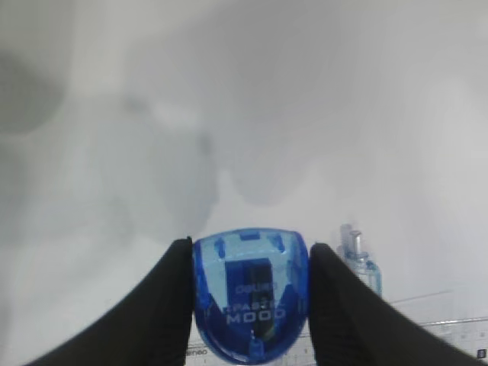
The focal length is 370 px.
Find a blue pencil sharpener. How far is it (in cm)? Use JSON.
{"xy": [249, 271], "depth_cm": 10.0}
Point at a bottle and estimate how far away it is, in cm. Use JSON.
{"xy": [358, 259], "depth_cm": 18.2}
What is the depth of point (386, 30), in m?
0.17
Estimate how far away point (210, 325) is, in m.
0.10
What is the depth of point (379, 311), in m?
0.08
